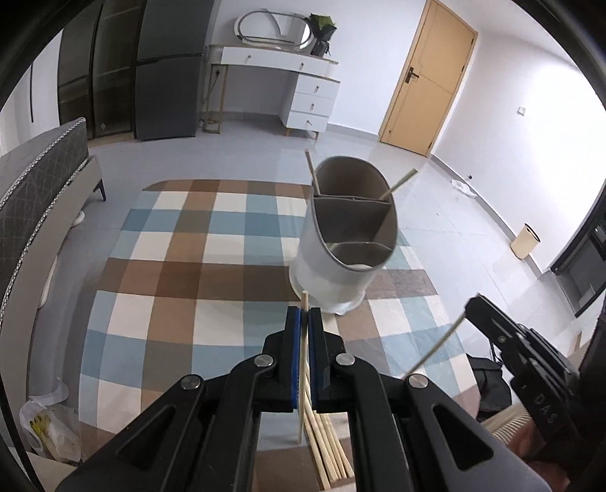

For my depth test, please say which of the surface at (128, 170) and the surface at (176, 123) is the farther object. the surface at (176, 123)
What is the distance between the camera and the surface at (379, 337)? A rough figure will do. 31 centimetres
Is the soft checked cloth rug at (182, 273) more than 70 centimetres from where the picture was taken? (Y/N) N
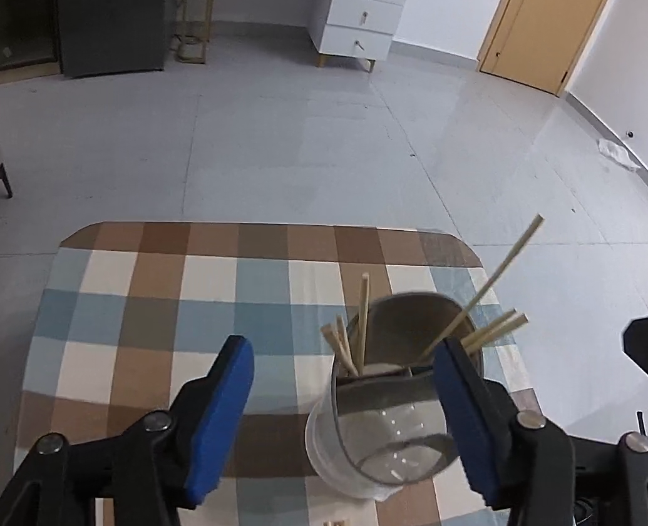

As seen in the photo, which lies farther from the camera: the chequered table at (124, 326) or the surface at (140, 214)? the surface at (140, 214)
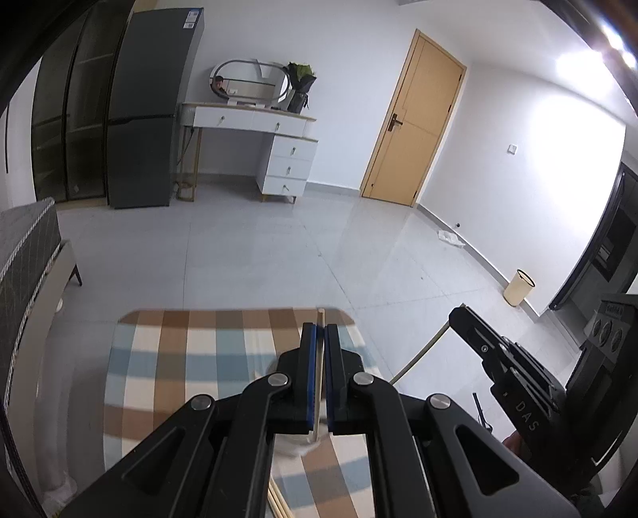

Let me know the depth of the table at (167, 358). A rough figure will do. 39 centimetres
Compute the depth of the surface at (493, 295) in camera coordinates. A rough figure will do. 177 centimetres
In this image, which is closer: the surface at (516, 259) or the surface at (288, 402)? the surface at (288, 402)
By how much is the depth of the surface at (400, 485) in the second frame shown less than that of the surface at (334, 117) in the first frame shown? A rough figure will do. 183 centimetres
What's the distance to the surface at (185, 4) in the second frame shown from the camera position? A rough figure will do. 148 centimetres
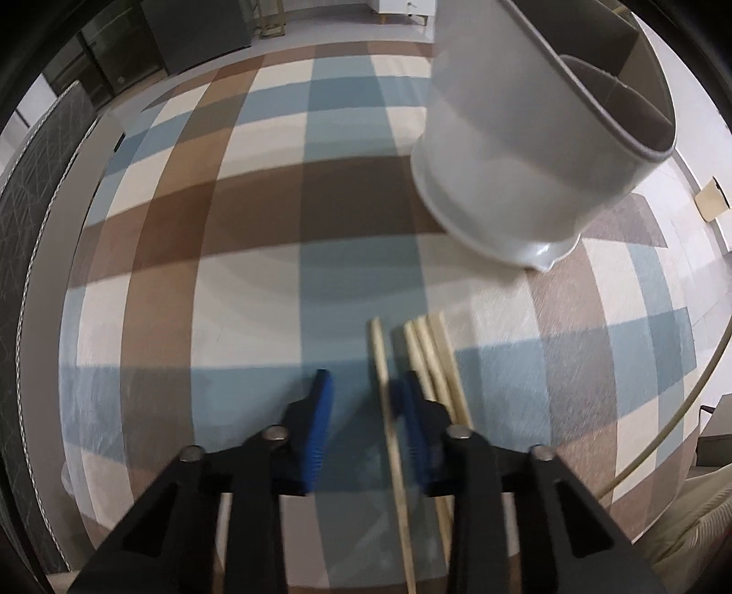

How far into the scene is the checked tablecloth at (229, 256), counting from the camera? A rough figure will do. 14 centimetres
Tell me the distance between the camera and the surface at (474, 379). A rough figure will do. 12 centimetres
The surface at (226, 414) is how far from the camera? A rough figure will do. 12 centimetres
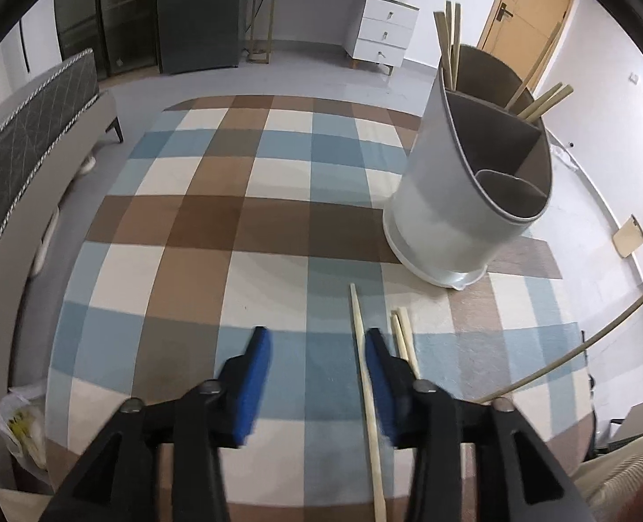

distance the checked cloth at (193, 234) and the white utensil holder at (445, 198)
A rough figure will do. 20 centimetres
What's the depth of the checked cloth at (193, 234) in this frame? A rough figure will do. 22 centimetres
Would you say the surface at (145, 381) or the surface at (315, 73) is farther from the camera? the surface at (315, 73)
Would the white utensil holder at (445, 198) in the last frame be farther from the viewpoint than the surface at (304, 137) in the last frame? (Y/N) N
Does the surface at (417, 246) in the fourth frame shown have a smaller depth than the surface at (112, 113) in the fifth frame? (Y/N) Y
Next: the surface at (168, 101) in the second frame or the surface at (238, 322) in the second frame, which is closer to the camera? the surface at (238, 322) in the second frame
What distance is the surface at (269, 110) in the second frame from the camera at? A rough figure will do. 133 centimetres
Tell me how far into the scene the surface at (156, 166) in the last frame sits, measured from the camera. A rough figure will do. 26 centimetres
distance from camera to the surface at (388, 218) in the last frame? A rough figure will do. 23 centimetres
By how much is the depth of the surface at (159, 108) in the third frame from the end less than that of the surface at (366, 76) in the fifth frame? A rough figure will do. 44 centimetres
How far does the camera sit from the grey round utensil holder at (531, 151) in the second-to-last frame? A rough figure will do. 7 centimetres
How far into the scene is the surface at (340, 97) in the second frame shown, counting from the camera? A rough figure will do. 150 centimetres
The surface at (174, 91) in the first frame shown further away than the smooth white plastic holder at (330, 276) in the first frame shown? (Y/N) Y
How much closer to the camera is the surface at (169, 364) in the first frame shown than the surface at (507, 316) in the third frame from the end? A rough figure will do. 134 centimetres
